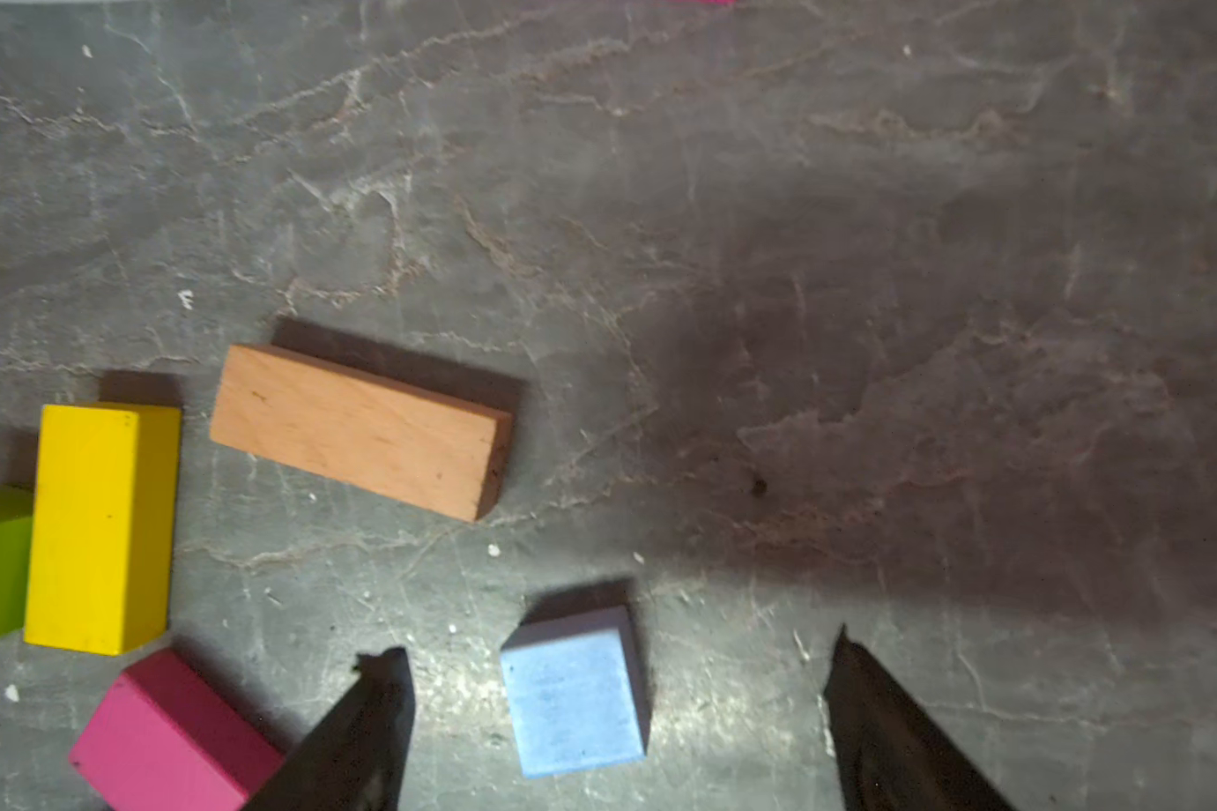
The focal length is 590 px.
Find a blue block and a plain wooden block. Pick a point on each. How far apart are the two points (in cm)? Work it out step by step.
Blue block: pixel (568, 660), depth ≈ 13.8 cm
Plain wooden block: pixel (410, 443), depth ≈ 14.6 cm
Difference in the image plane ≈ 6.1 cm
Depth difference = 14.6 - 13.8 = 0.8 cm
Total distance = √(difference in the image plane² + depth difference²) = √(6.1² + 0.8²) = 6.2 cm
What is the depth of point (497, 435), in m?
0.15
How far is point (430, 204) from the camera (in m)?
0.16
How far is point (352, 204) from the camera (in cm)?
16.6
